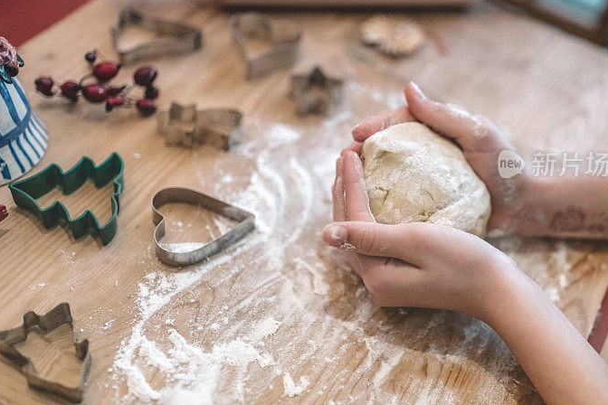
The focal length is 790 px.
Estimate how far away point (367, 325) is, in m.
0.505
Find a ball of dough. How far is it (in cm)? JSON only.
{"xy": [422, 180], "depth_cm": 50.8}
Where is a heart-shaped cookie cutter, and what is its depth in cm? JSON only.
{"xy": [207, 204], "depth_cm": 55.0}
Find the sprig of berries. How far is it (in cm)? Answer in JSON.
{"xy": [105, 87], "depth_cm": 59.3}
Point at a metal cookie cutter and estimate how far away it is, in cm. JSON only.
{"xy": [68, 187], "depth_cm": 54.2}
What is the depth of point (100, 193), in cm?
55.0
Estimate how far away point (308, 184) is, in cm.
58.1
